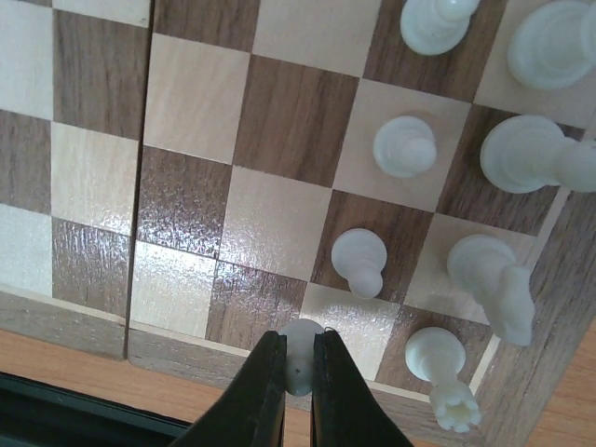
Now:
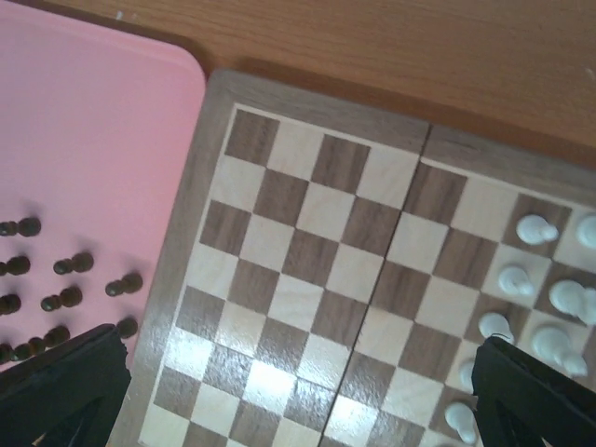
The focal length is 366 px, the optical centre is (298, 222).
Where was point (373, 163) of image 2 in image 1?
out of view
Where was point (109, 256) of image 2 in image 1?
out of view
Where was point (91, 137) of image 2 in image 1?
out of view
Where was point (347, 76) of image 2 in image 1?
out of view
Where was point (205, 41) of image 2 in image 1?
out of view
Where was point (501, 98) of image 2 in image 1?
out of view
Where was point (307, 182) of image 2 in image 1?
out of view
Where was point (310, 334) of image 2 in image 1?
out of view
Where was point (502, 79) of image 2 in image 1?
out of view
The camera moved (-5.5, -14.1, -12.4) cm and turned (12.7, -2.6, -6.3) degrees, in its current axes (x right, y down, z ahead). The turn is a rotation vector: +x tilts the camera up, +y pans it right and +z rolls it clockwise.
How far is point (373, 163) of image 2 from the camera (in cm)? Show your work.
In image 1: out of view, so can't triangulate
Estimated depth ≈ 22.1 cm
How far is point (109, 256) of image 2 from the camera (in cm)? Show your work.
In image 1: out of view, so can't triangulate
Estimated depth ≈ 28.1 cm
